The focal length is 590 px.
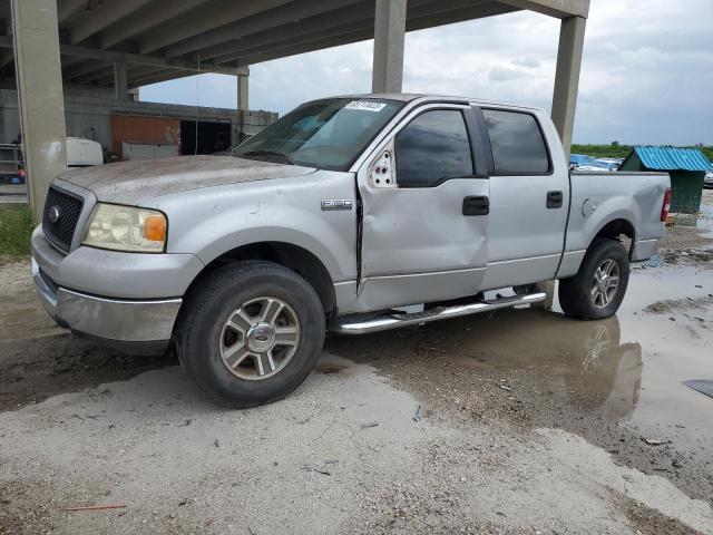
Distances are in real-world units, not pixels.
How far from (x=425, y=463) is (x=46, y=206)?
3052 millimetres

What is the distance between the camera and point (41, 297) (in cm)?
357

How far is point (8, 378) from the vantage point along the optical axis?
3.88 m

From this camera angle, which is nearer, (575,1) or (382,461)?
(382,461)

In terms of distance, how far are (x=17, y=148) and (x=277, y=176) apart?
630 inches

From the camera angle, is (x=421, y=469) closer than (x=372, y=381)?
Yes

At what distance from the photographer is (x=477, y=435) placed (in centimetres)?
340

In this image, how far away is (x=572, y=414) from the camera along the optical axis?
12.6ft

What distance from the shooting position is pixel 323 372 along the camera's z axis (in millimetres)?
4215

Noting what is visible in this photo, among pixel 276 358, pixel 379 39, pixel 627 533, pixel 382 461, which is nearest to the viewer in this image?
pixel 627 533

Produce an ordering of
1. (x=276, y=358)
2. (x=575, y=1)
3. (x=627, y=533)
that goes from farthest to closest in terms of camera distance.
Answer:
(x=575, y=1) → (x=276, y=358) → (x=627, y=533)

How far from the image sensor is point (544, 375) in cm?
452

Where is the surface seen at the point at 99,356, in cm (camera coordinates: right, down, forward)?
(-186, 64, 428)

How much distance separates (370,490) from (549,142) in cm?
349

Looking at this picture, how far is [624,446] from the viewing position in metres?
3.42

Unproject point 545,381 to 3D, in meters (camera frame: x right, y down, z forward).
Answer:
(1.40, 0.85, 4.38)

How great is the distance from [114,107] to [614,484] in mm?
23932

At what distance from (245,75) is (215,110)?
600 centimetres

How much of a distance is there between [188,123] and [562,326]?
2279 centimetres

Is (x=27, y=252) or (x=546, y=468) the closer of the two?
(x=546, y=468)

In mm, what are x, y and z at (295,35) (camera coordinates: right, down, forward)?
(-2188, -8372, 21281)

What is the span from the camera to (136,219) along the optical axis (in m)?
3.12

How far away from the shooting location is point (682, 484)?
120 inches
